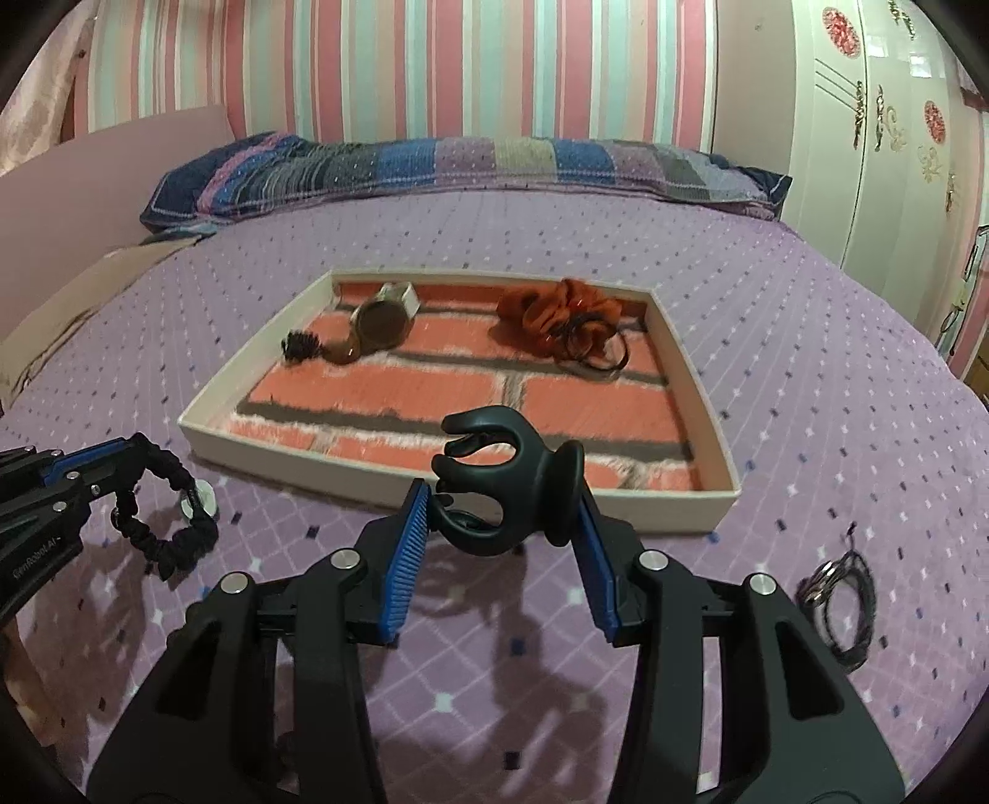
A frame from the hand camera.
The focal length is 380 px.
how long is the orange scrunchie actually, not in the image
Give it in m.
0.094
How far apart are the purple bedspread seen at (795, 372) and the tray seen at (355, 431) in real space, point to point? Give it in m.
0.393
